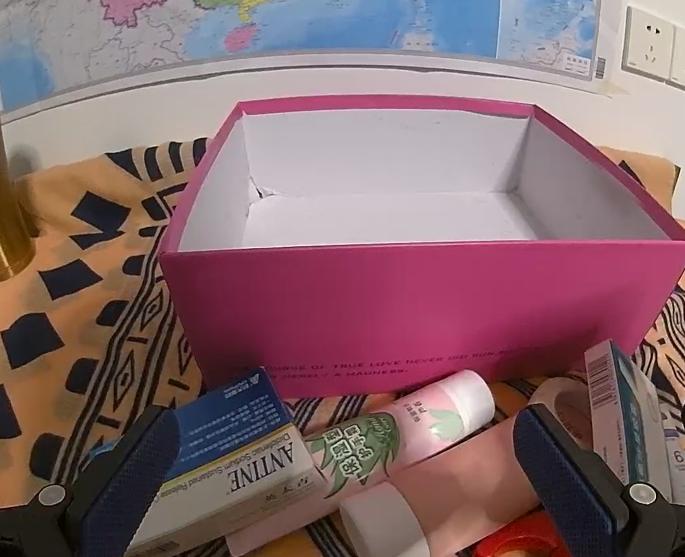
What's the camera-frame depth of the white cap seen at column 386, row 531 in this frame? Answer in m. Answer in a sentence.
From the viewpoint of this photo, the white cap seen at column 386, row 531 is 0.138 m away.
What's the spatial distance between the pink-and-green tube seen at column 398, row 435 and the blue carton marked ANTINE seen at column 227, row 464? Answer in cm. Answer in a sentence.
The estimated distance from the blue carton marked ANTINE seen at column 227, row 464 to the pink-and-green tube seen at column 398, row 435 is 8.0 cm.
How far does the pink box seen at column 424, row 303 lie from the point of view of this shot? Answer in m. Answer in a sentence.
The pink box seen at column 424, row 303 is at a depth of 0.182 m.
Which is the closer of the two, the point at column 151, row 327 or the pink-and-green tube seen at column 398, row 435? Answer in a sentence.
Between the point at column 151, row 327 and the pink-and-green tube seen at column 398, row 435, the one more in the foreground is the pink-and-green tube seen at column 398, row 435.
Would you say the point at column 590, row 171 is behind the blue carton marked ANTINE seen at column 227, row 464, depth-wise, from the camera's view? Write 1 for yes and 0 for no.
1
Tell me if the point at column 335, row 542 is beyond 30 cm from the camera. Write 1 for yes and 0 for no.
0
